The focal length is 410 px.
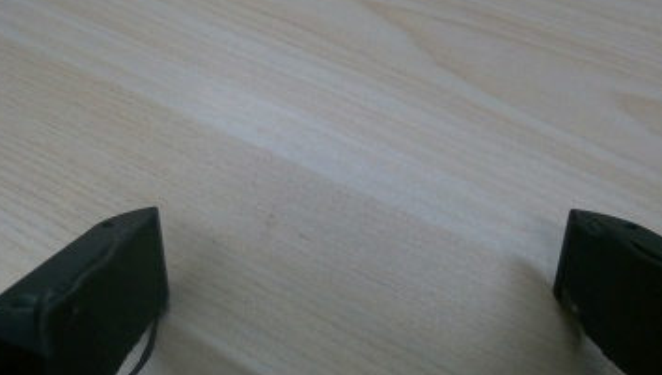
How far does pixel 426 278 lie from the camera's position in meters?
0.10

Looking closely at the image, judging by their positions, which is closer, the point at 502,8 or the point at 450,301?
the point at 450,301

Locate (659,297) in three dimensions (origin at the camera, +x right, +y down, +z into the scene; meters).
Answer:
(0.051, 0.017, 0.064)

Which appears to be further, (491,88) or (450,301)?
(491,88)

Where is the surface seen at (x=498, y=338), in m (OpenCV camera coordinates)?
(0.039, 0.035, 0.094)

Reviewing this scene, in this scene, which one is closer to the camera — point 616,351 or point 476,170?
point 616,351

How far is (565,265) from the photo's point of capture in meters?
0.08

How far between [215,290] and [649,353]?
0.284 ft

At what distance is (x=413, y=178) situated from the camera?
113 mm

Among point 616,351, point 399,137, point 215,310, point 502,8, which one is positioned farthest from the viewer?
point 502,8

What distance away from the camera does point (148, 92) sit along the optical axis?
0.412 ft

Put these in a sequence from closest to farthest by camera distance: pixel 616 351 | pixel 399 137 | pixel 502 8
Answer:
1. pixel 616 351
2. pixel 399 137
3. pixel 502 8

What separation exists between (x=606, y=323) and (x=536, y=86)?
0.265ft

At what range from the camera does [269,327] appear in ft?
0.31

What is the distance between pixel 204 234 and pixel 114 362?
4.3 cm

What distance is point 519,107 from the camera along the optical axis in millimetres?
125

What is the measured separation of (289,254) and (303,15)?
87 millimetres

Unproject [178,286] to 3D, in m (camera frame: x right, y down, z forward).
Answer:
(-0.038, 0.024, 0.098)

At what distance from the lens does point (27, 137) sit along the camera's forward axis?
0.12 metres

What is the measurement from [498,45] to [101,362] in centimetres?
14.1

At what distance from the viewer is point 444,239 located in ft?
0.34

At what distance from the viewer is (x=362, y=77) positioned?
13.0cm

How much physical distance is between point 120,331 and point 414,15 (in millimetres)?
131
